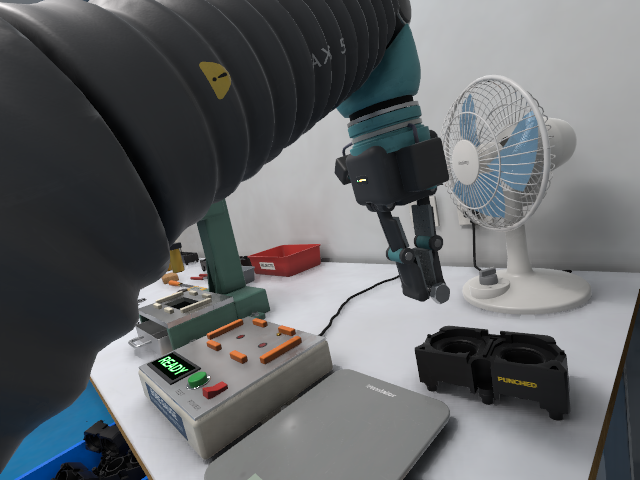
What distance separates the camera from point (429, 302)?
695 mm

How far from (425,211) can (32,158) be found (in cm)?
29.0

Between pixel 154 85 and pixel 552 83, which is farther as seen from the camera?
pixel 552 83

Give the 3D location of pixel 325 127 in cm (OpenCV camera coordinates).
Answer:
(1.8, -37.7, 113.0)

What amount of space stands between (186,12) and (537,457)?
40.8 cm

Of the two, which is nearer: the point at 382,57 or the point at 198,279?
the point at 382,57

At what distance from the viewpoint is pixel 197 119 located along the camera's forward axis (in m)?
0.100

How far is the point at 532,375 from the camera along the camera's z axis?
33.8 cm

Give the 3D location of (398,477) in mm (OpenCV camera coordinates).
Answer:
(68, 204, 290)

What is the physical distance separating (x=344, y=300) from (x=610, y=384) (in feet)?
1.677

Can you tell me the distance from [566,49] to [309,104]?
29.20 inches

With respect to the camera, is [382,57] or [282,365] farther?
[282,365]

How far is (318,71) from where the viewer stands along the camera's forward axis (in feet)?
0.534

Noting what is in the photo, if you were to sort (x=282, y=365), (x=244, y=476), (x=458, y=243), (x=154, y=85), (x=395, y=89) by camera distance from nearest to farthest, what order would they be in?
(x=154, y=85)
(x=395, y=89)
(x=244, y=476)
(x=282, y=365)
(x=458, y=243)

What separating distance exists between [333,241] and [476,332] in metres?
0.832

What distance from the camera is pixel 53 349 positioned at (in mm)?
71

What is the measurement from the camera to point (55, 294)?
2.68 inches

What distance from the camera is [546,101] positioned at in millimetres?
685

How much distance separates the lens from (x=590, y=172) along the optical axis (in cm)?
66.3

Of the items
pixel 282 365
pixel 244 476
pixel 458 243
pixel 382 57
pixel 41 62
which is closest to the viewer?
pixel 41 62

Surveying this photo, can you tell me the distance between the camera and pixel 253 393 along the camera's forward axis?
0.414 m

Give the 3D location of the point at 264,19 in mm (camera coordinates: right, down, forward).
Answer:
(-21, -85, 130)

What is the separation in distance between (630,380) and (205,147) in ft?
3.146
